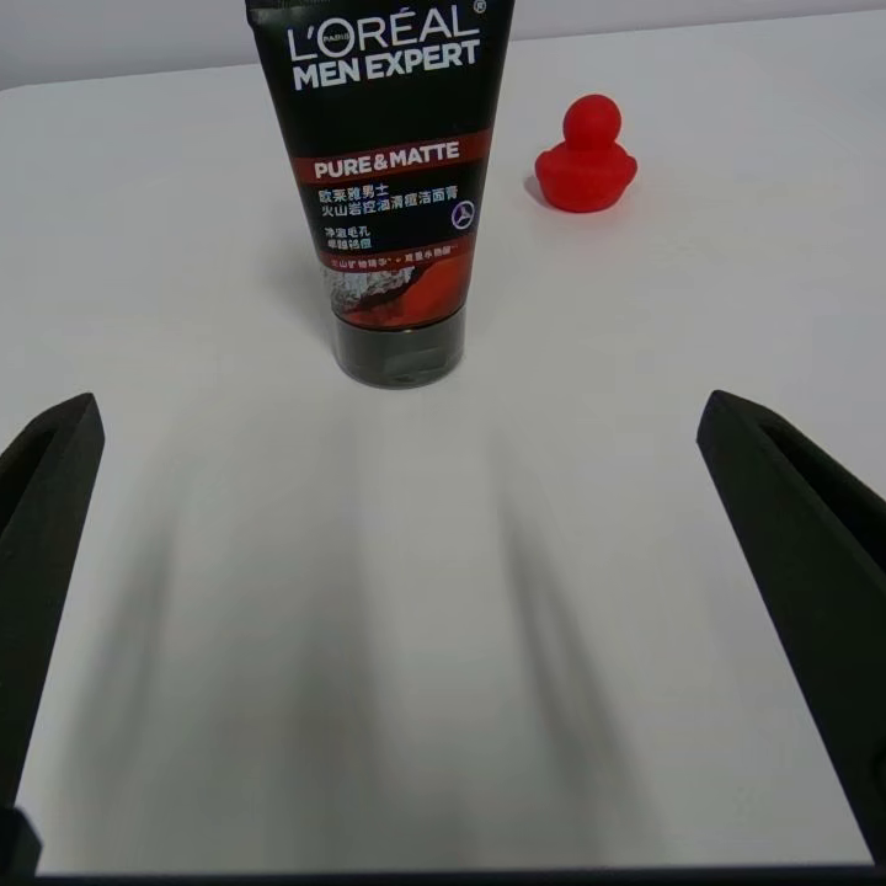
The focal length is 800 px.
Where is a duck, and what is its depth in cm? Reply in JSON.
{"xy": [586, 159], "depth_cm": 35.9}
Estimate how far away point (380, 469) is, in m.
0.258
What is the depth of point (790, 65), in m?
0.496
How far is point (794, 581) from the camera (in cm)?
9.6
